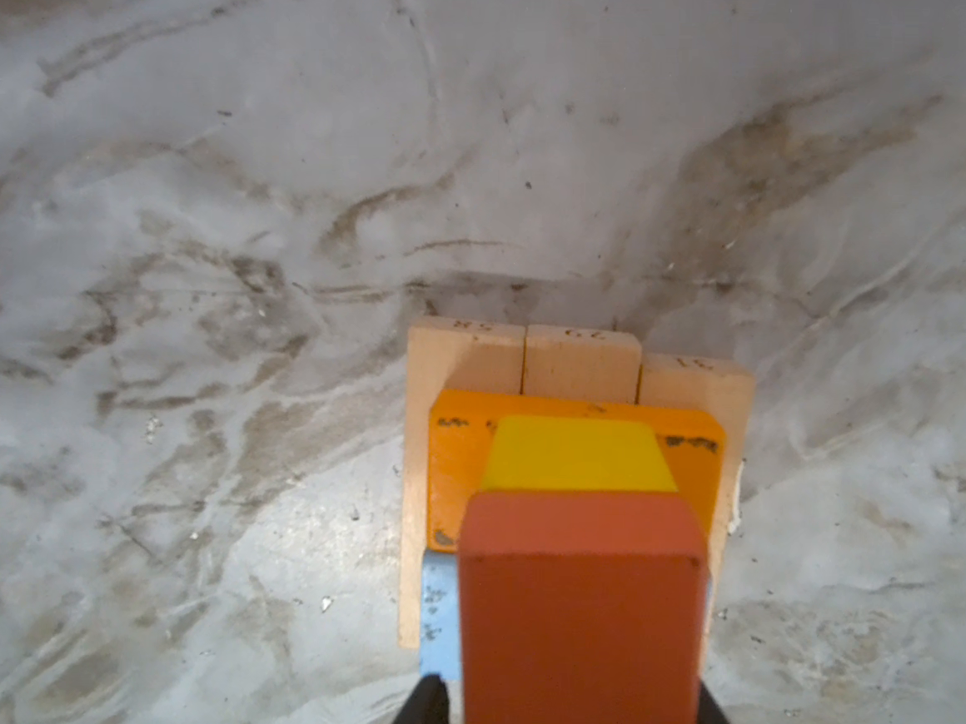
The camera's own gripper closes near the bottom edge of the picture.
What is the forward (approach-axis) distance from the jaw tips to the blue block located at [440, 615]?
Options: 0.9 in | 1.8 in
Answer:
0.9 in
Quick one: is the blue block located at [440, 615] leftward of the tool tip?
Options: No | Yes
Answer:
Yes
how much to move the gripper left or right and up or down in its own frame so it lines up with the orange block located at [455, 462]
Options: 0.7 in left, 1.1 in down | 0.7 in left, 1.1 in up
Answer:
0.7 in left, 1.1 in up
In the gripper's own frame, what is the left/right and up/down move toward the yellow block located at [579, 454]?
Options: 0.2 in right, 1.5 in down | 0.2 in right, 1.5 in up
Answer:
0.2 in right, 1.5 in up
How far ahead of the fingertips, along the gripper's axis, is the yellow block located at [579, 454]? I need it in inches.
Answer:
0.5 in.
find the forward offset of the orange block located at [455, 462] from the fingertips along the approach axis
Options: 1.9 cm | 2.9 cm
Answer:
2.9 cm
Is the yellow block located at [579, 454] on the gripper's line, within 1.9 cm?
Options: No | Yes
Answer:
No
